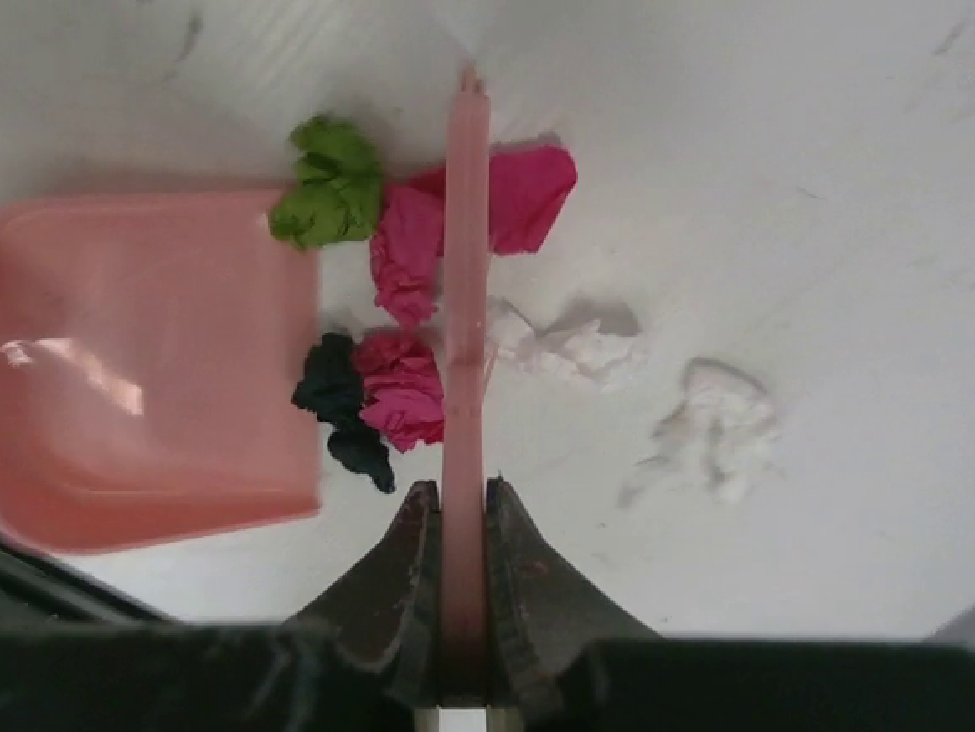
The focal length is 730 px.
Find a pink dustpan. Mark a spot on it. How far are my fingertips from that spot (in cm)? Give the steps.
Where the fingertips would meet: at (465, 495), depth ~ 14.9 cm
Pink dustpan: at (123, 309), depth ~ 27.7 cm
Forward = object depth - fingertip depth = 27.7 - 14.9 = 12.8 cm
Right of the fingertips ~ -13.3 cm
Down from the fingertips ~ -5.6 cm
Distance = sqrt(forward**2 + right**2 + down**2) = sqrt(12.8**2 + (-13.3)**2 + (-5.6)**2) = 19.3 cm
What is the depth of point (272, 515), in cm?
31.9
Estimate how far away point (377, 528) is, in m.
0.35
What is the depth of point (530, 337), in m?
0.30
